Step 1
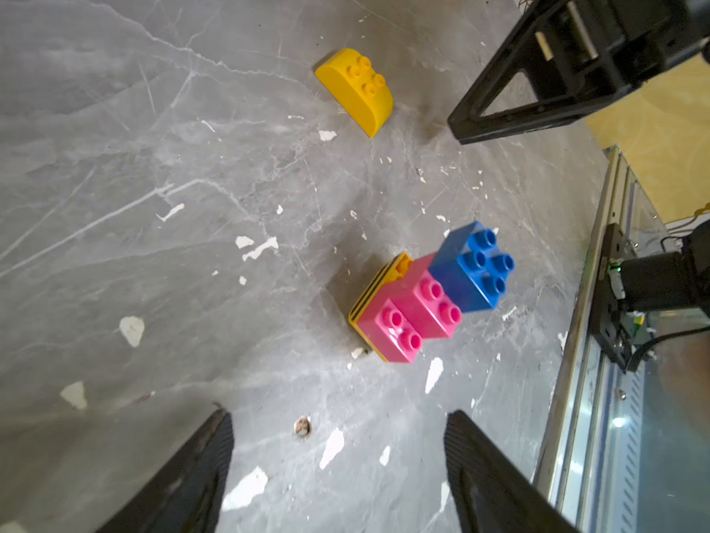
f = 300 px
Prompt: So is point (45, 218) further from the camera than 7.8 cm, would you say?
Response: Yep

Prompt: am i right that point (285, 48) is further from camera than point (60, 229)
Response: Yep

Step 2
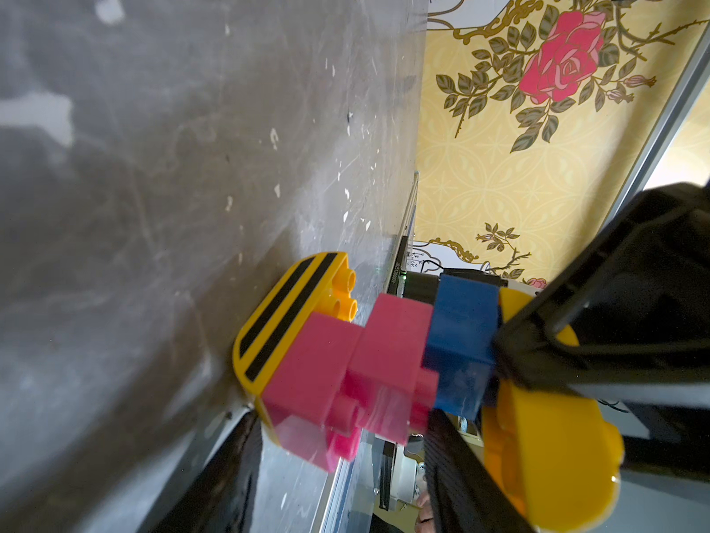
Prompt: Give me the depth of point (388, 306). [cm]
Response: 10.3

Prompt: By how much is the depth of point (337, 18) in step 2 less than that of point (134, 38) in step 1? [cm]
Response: 2.0

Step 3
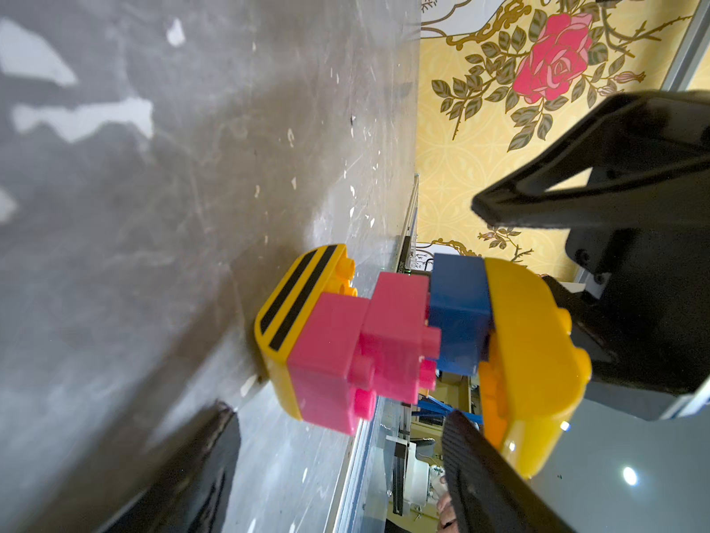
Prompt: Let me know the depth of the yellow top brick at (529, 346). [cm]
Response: 8.5

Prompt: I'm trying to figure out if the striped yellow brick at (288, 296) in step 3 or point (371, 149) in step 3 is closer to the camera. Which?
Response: striped yellow brick at (288, 296) in step 3

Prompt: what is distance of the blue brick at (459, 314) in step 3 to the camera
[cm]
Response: 10.0

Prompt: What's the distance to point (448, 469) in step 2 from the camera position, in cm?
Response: 7.5

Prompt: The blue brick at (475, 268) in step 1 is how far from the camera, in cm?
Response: 14.4

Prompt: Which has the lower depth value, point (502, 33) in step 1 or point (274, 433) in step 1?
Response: point (274, 433) in step 1

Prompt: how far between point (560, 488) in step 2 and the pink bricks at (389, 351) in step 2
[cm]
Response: 5.0

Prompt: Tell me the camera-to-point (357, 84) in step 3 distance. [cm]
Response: 19.1

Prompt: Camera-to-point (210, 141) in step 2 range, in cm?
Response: 7.1

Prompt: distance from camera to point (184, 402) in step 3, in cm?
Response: 7.5

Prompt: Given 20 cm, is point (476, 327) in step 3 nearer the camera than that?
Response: Yep

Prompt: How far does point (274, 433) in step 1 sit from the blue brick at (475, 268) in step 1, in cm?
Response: 12.7

